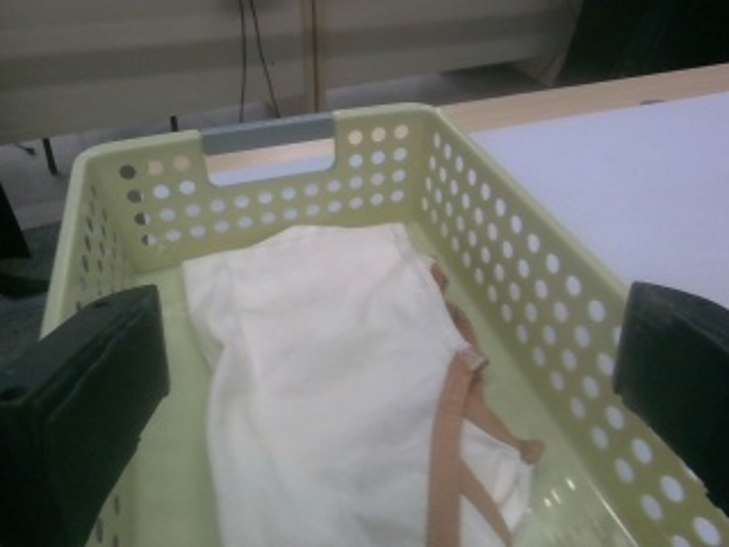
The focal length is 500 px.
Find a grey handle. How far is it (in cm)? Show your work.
Location: (267, 133)
Edges: (202, 142), (333, 125)
Apparent size = √((333 − 202)² + (142 − 125)²) = 132 px
Actual size ≈ 7.7 cm
Depth = focal length × actual size ÷ apparent size = 500 × 7.7 ÷ 132 = 29.2 cm
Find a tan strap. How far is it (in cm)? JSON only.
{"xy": [449, 438], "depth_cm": 21.2}
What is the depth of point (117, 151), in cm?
26.6
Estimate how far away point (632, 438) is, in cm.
19.0
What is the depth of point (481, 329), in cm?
27.7
